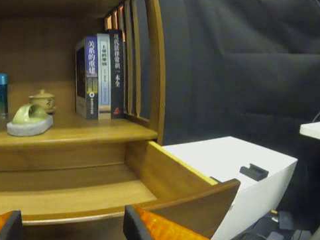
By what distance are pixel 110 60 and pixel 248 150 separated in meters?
0.643

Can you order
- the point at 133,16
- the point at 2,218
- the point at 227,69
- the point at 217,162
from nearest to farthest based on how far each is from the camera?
the point at 2,218 → the point at 133,16 → the point at 217,162 → the point at 227,69

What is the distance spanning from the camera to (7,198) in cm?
29.3

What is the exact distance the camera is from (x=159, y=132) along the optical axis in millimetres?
437

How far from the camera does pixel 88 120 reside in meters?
0.529

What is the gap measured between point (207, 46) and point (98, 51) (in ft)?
3.238

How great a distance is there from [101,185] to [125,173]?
7.9cm

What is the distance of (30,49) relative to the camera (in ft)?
1.870

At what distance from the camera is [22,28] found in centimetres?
54.1

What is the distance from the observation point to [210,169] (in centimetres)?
60.7

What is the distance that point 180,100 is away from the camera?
1377mm

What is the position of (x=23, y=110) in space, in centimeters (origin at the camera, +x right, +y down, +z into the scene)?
(-25.3, -2.2, 34.9)

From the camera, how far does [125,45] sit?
547mm

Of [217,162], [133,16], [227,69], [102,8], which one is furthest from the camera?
[227,69]

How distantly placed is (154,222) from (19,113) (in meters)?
0.351

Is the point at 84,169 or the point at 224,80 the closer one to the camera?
the point at 84,169

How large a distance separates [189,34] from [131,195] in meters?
1.311

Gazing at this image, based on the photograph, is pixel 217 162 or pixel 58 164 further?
pixel 217 162

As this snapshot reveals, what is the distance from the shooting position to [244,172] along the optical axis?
22.77 inches

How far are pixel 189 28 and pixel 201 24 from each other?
0.323ft

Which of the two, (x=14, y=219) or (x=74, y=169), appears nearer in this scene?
(x=14, y=219)

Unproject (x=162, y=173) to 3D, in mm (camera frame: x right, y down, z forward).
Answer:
(9, 108, 380)

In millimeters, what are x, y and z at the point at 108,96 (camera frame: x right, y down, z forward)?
(-132, -71, 552)
